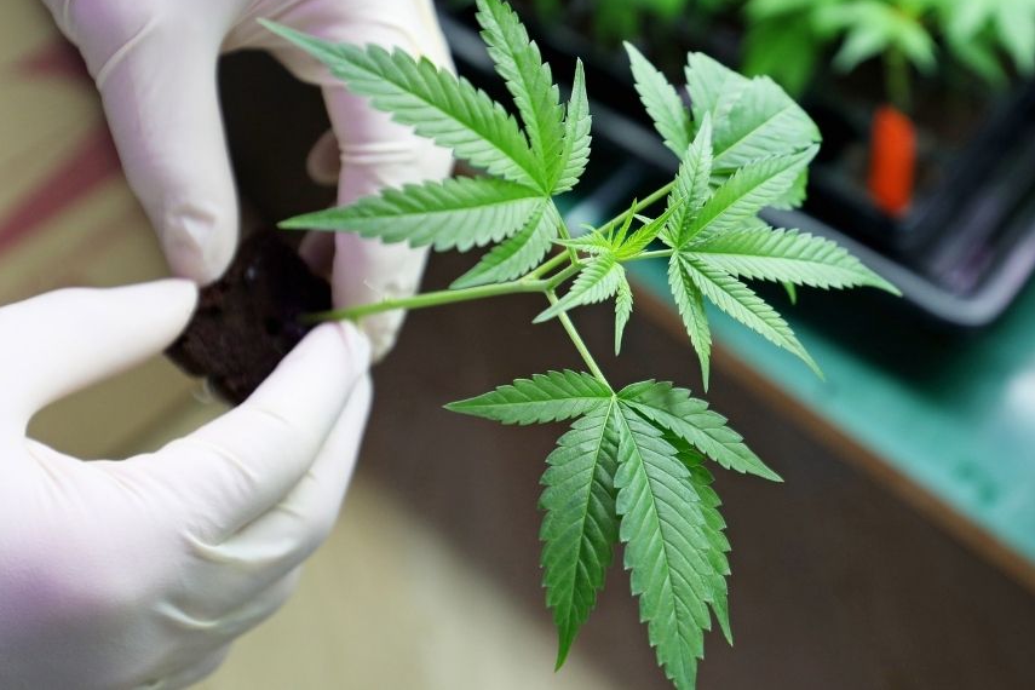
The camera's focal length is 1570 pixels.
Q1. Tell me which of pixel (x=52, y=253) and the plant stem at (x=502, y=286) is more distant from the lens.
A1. Pixel (x=52, y=253)

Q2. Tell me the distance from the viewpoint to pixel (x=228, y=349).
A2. 48.9 centimetres

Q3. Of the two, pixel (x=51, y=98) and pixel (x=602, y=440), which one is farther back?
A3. Pixel (x=51, y=98)

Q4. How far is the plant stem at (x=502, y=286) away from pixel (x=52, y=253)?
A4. 20.1 centimetres

